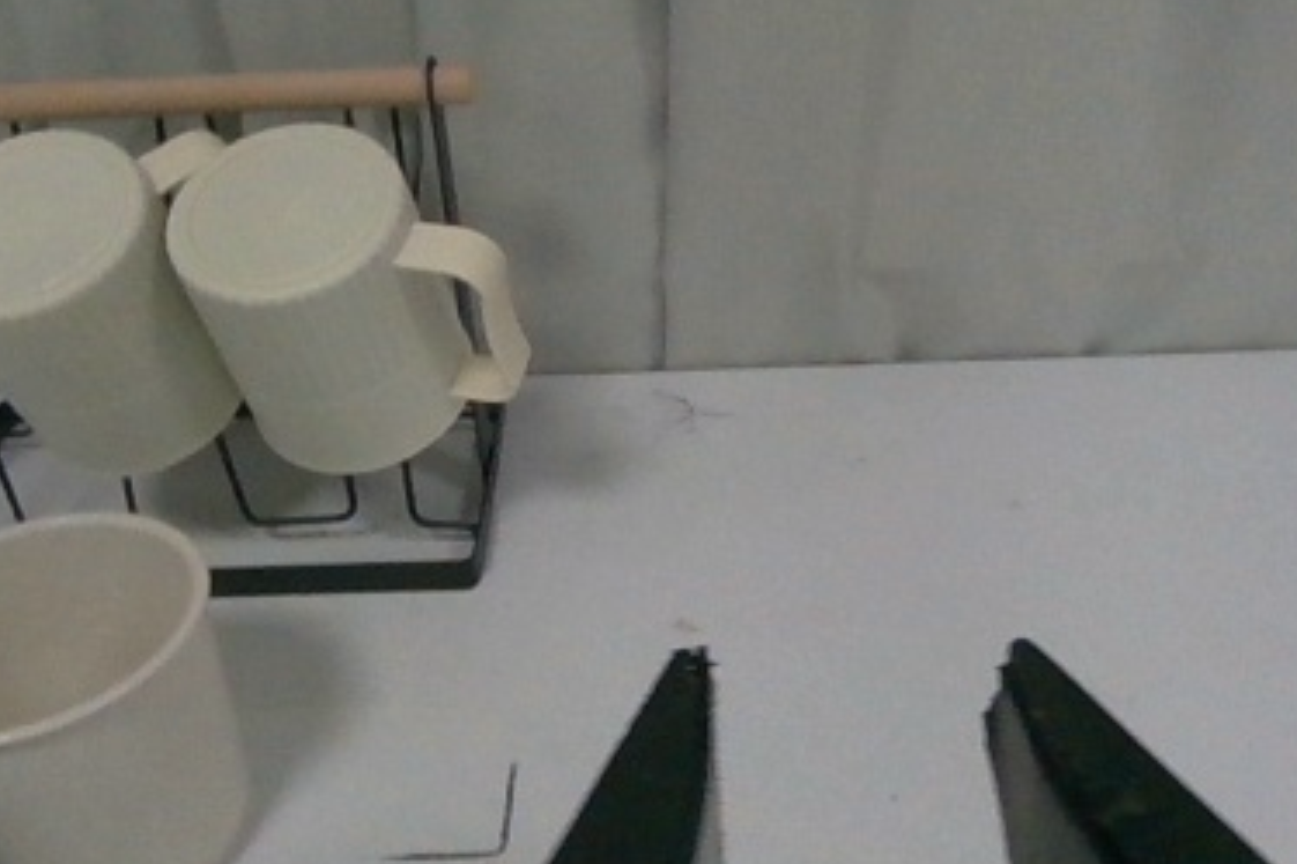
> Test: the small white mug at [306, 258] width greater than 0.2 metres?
no
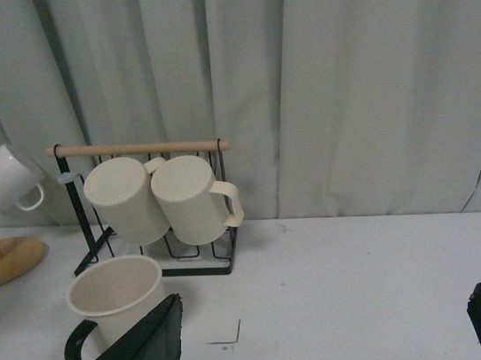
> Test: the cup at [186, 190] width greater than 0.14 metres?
no
